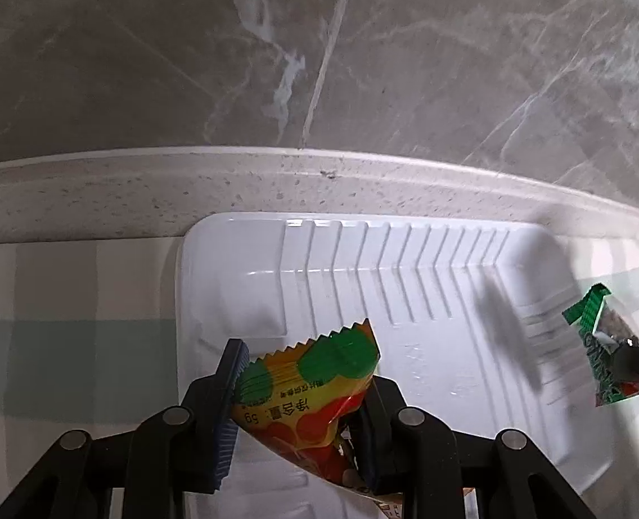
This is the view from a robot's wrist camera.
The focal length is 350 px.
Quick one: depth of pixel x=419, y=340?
about 22.2 centimeters

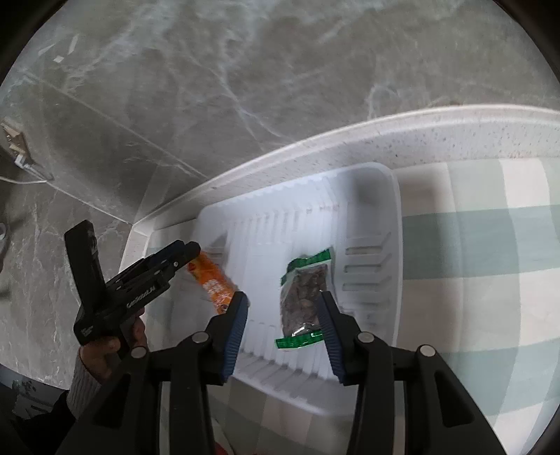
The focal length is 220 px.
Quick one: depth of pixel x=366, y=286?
about 15.5 centimeters

